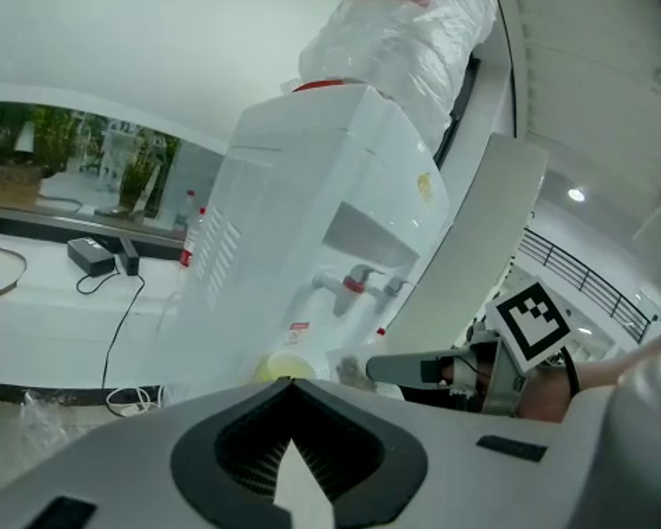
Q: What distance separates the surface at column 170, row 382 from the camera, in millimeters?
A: 395 mm.
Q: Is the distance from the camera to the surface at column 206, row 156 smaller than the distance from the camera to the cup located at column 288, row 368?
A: No.
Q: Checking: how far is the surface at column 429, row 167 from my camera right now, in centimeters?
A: 24.4 cm.
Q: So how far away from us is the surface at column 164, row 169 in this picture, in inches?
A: 23.4 in.
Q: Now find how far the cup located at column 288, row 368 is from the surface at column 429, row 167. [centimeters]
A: 31.5 cm.
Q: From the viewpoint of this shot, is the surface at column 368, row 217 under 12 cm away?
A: No.
